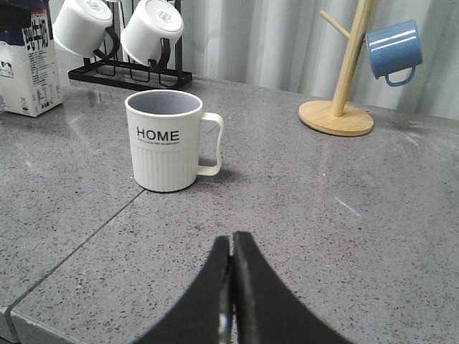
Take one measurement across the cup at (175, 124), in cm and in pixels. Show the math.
Actual span ≈ 11.3 cm
Endpoints: (171, 90), (183, 188)
Apparent span = √((183 − 171)² + (188 − 90)²) = 99 px
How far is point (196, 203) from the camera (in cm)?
38.8
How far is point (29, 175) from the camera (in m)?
0.415
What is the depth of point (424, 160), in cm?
51.7
